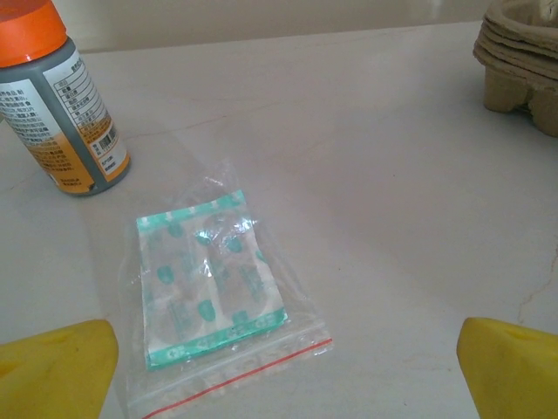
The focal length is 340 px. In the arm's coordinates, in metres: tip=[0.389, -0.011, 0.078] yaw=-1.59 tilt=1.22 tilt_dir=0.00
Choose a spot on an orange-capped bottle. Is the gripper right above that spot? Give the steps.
Orange-capped bottle: pixel (61, 105)
Spot straight below the gripper: (293, 403)
Offset right in the image ≈ -0.123 m
Offset up in the image ≈ 0.131 m
Image right, in the arm's axes = (cos(yaw), sin(yaw)) = (cos(-1.59), sin(-1.59)) = (-0.019, -1.000)
Image up, in the arm's axes = (-sin(yaw), cos(yaw)) = (1.000, -0.019)
Move = offset right * image right + offset up * image up = -0.123 * (-0.019, -1.000) + 0.131 * (1.000, -0.019) = (0.133, 0.121) m
New position = tip + move = (0.389, -0.011) + (0.133, 0.121) = (0.522, 0.110) m
Distance to move = sqrt(0.133^2 + 0.121^2) = 0.180 m
Lined up (within 0.02 m)? 0.180 >= 0.02, so no
